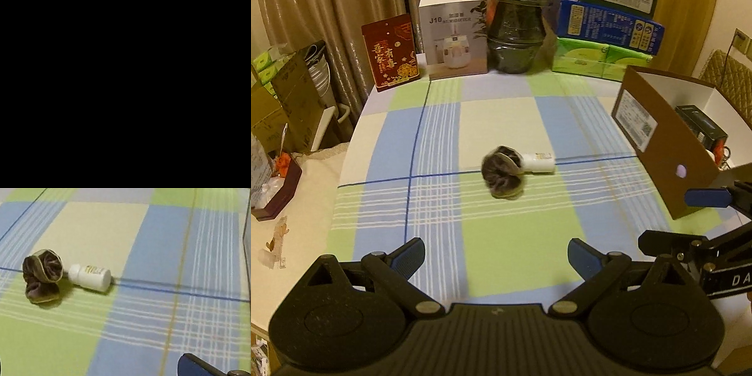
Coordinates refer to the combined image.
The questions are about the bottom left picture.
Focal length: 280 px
What's the real length of the small white bottle at x=90, y=277, longest dimension?
A: 2 inches
B: 4 inches
C: 1 inch
=> A
Guess how far the small white bottle at x=90, y=277 is from the lens.
A: 18 inches
B: 13 inches
C: 40 inches
D: 27 inches
=> B
How wide does the hand have to open to take the small white bottle at x=90, y=277? No need to be exact.
=> 1 inch
